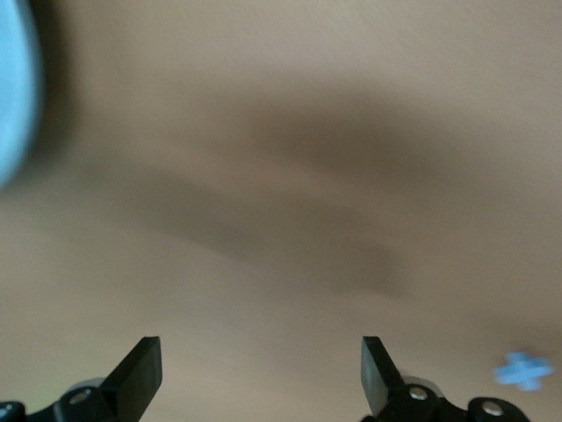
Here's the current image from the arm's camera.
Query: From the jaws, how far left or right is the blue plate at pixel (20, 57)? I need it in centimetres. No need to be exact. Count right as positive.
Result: -11
